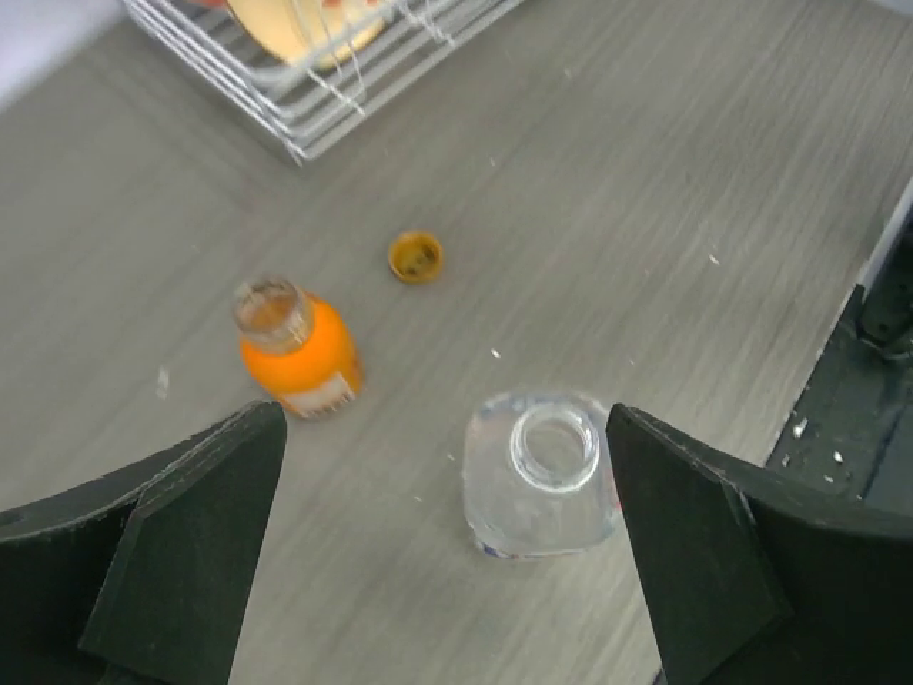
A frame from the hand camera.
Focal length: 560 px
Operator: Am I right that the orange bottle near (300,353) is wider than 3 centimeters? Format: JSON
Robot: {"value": true}
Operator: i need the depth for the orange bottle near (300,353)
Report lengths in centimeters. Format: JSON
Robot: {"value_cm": 31.0}
